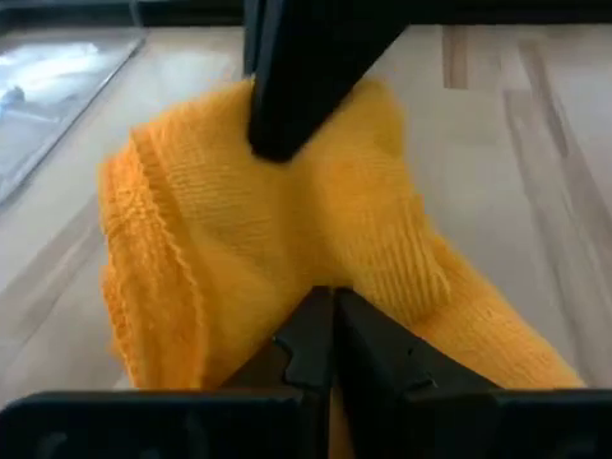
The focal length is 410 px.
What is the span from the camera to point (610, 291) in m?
0.124

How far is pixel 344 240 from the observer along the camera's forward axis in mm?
100

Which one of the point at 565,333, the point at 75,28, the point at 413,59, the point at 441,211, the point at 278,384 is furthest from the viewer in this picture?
the point at 75,28

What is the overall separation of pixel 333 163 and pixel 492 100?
0.143 m

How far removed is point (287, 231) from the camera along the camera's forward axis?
100mm

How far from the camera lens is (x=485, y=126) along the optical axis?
0.192 m

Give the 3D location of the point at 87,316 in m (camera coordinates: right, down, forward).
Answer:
(-0.071, 0.028, 0.130)

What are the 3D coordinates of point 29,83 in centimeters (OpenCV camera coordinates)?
(-18.4, -9.7, 26.7)

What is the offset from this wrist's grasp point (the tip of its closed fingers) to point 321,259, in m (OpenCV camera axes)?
(-0.003, -0.013, -0.009)

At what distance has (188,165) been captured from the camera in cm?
9.2

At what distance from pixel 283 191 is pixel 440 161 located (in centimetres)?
9.9

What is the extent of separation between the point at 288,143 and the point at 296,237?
24 mm

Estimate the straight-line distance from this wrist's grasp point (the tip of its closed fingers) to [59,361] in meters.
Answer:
0.083

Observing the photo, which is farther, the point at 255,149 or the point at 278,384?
the point at 255,149

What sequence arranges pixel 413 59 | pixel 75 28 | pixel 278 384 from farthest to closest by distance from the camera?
pixel 75 28, pixel 413 59, pixel 278 384

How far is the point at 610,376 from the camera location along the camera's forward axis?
106 mm

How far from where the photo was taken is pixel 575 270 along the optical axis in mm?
131

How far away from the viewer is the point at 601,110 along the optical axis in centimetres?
19.4

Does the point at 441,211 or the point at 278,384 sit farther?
the point at 441,211

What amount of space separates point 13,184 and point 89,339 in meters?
0.108

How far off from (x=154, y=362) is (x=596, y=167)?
0.175 meters

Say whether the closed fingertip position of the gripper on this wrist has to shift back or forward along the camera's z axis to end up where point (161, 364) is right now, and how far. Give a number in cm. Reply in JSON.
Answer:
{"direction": "back", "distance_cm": 2.2}

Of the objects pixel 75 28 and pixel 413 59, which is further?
pixel 75 28

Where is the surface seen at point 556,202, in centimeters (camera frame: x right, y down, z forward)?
(9.2, -1.0, 15.3)

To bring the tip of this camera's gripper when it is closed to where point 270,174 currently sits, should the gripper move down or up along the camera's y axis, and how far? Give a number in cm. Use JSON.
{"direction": "up", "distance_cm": 3.4}

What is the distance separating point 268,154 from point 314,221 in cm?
2.0

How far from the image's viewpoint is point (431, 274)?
101 mm
